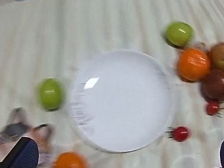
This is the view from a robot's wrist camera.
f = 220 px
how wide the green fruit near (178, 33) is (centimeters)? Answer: 5.0 cm
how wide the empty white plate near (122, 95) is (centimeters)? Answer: 18.0 cm
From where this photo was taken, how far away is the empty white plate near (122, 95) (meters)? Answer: 0.366 m
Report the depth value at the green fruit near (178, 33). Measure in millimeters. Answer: 367 mm
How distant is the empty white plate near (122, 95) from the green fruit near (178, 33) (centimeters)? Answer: 14.4 cm
